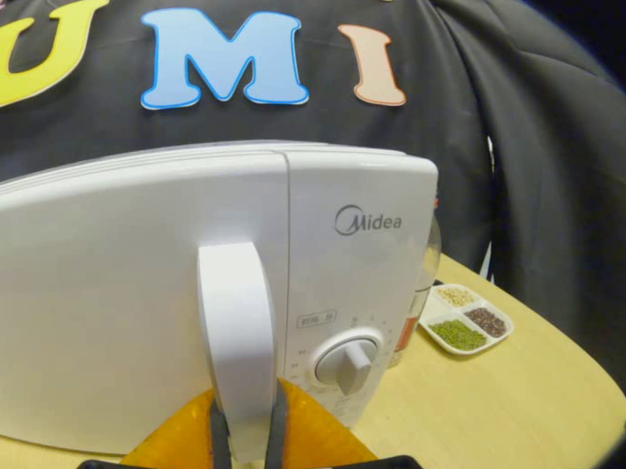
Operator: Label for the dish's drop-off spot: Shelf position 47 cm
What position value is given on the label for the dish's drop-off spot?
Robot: 47 cm
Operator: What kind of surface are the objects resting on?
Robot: A light wooden-looking tabletop
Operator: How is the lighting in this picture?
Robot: Bright and fairly even
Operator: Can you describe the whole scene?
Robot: A white Midea microwave with its door closed sits on a pale table, with the gripper's orange fingers reaching in near its handle. Behind its right side are a clear bottle and a white divided dish holding green, dark and pale beans or grains. Colourful letters hang on a black cloth in the background.
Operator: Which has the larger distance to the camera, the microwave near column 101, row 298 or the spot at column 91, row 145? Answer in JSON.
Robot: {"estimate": "spot at column 91, row 145"}
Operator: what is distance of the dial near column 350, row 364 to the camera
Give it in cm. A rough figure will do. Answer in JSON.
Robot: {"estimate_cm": 14}
